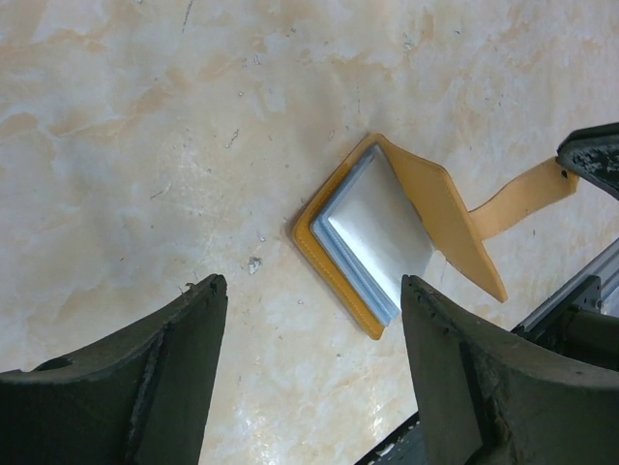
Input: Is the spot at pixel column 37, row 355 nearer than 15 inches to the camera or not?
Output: yes
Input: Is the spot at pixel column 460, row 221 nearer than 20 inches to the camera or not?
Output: yes
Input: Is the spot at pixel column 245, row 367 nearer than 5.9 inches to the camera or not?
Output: no
